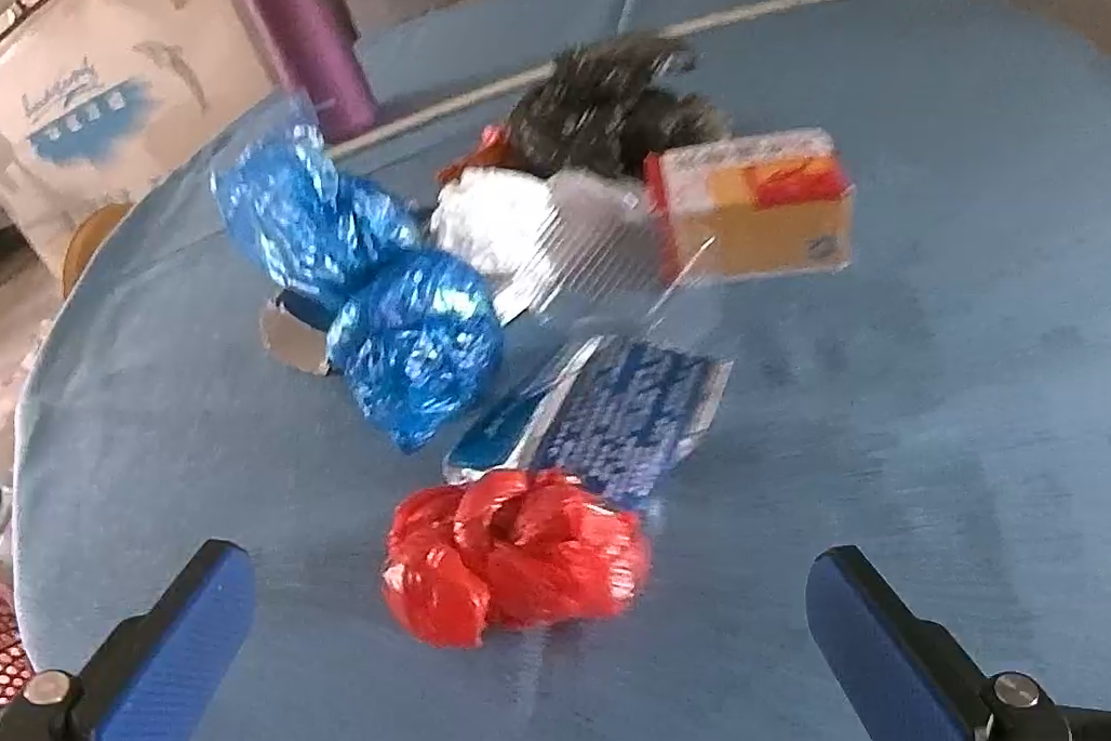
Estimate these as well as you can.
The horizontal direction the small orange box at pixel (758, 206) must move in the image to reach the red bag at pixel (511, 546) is left.
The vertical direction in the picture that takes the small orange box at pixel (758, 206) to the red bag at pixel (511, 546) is down.
